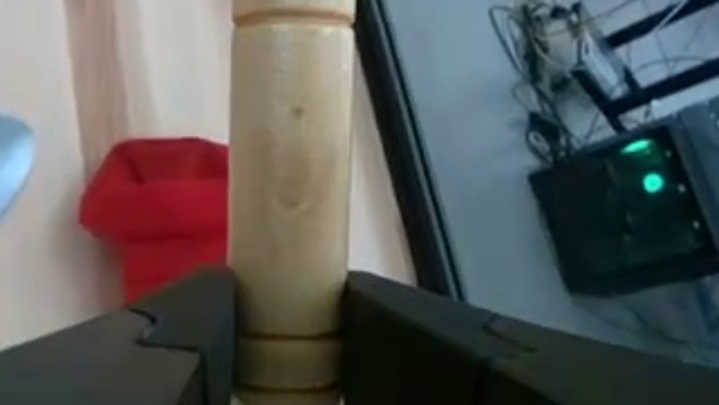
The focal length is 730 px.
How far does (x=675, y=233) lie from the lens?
2.89 metres

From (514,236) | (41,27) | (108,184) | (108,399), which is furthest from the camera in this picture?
(514,236)

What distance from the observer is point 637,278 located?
2950mm

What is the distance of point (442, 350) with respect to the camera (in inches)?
2.78

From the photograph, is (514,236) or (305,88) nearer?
(305,88)

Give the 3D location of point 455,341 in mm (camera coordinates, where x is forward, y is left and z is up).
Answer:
(70, -8, -13)

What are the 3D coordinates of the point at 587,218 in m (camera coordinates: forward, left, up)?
(3.049, -0.863, -0.058)

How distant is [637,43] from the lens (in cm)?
387.4

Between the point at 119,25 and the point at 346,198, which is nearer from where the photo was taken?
the point at 346,198

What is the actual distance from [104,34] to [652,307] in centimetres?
360.5

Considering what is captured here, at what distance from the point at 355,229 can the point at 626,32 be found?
382.4 centimetres

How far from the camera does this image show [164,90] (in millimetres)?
338

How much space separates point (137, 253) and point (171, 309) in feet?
0.64

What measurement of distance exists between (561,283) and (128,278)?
2895 mm

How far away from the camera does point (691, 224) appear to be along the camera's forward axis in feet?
9.39

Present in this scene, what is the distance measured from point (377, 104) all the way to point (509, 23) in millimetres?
3163

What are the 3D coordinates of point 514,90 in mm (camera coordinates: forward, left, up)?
(3257, -635, 478)

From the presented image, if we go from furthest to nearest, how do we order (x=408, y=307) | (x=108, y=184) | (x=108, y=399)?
(x=108, y=184) > (x=408, y=307) > (x=108, y=399)

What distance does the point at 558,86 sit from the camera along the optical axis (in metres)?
3.60

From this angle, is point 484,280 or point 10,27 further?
point 484,280

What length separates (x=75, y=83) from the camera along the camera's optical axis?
29.6 cm

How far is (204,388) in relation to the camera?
0.06 m

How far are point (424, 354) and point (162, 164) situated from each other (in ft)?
0.70
